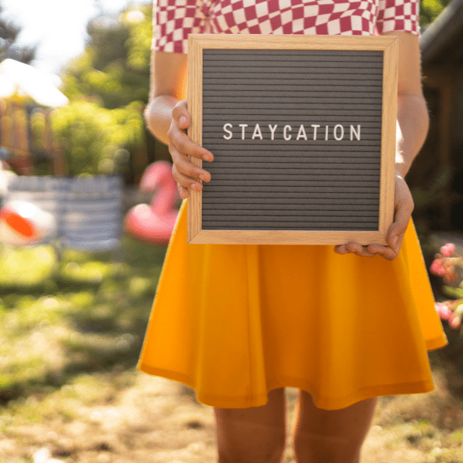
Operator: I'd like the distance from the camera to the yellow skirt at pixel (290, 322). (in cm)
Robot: About 118.4 cm from the camera.
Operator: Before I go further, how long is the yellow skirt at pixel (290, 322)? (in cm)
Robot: Approximately 46.8 cm.
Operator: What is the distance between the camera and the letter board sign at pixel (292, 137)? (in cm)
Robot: Looks like 104.4 cm.
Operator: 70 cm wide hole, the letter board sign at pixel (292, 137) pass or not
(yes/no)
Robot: Yes
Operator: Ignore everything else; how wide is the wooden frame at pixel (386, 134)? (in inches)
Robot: It measures about 11.8 in.
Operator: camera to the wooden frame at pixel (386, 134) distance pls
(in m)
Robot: Maybe 1.038 m.
